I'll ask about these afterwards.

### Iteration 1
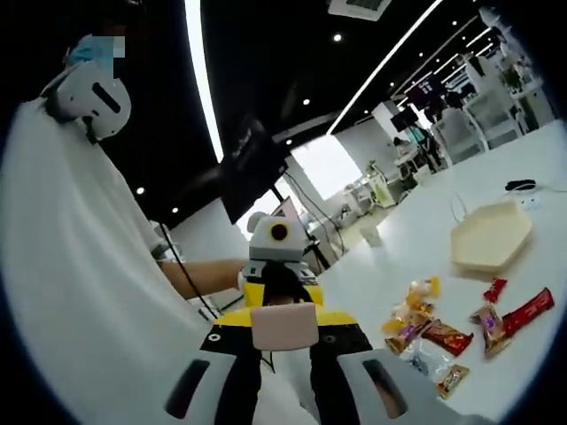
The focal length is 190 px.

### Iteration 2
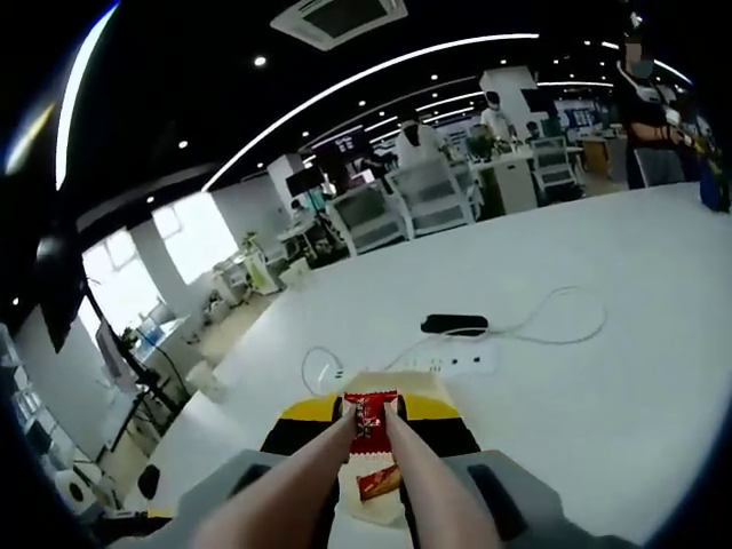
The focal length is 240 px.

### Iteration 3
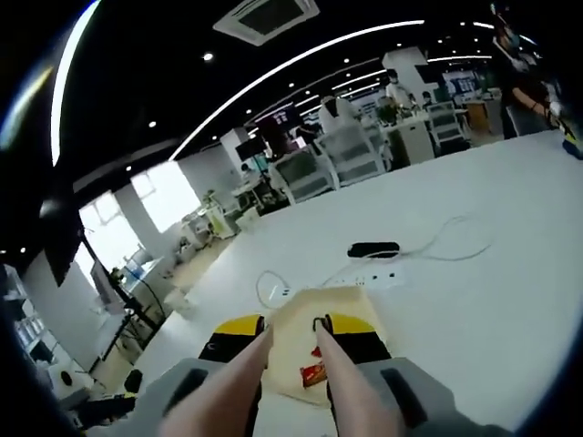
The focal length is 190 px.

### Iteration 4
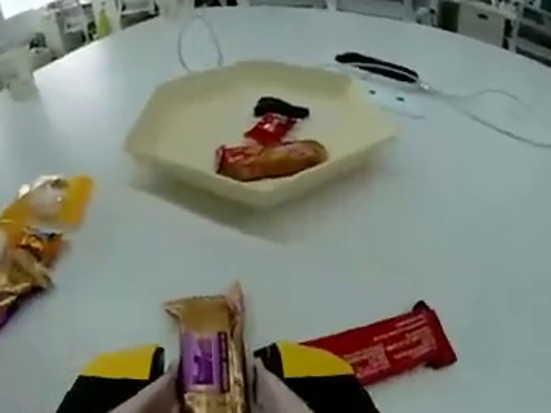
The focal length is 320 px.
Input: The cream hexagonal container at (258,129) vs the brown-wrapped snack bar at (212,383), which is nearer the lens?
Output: the brown-wrapped snack bar
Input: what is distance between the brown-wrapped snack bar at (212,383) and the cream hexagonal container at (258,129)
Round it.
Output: 0.2 meters
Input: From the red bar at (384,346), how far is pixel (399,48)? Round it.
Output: 0.5 meters
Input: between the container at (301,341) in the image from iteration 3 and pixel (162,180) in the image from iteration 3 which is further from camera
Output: pixel (162,180) in the image from iteration 3
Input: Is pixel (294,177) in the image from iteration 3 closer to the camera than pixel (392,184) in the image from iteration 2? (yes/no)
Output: no
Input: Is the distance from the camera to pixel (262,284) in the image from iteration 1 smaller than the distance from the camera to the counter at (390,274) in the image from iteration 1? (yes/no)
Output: yes
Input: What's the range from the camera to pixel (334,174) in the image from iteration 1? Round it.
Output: 5.1 meters
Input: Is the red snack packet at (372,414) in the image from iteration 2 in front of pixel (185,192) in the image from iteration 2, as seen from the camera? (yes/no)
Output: yes
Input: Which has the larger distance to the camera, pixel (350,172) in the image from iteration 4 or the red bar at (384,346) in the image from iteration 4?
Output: pixel (350,172) in the image from iteration 4
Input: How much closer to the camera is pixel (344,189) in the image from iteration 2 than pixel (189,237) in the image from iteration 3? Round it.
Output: 2.4 meters
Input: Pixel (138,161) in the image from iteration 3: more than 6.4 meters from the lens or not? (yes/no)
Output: no
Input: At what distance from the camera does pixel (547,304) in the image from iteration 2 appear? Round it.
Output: 0.3 meters
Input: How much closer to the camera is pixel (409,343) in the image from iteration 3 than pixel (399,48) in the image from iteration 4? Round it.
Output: 0.3 meters
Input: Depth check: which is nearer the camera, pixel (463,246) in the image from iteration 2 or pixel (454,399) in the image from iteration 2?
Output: pixel (454,399) in the image from iteration 2
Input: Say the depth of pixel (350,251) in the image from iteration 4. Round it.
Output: 0.2 meters
